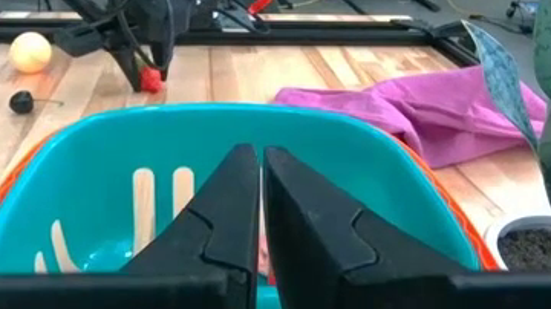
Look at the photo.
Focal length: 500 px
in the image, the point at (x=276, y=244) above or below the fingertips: below
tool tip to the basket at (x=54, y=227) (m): 0.223
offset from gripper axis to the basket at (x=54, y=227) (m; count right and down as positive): -0.109, 0.126
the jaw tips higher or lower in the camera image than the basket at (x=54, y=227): higher
